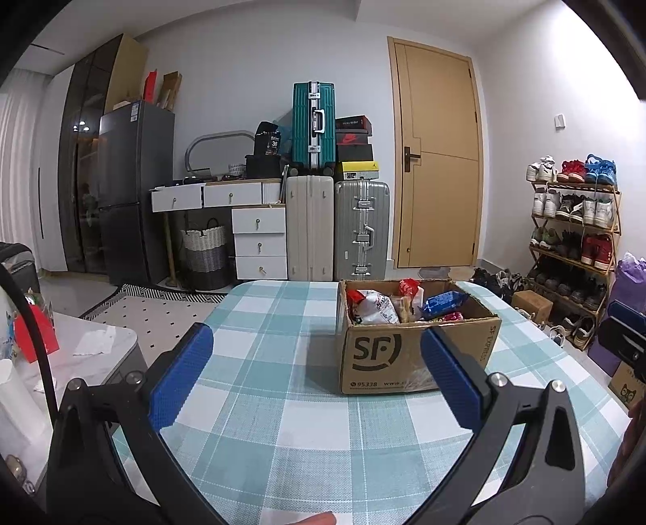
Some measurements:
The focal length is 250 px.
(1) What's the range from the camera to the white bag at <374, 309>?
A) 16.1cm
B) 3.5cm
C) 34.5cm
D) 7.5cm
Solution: C) 34.5cm
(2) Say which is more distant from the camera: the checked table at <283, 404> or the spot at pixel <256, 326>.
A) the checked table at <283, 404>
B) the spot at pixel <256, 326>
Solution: B) the spot at pixel <256, 326>
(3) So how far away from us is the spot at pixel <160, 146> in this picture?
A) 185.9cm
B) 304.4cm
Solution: A) 185.9cm
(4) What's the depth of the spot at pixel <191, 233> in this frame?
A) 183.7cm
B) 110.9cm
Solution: A) 183.7cm
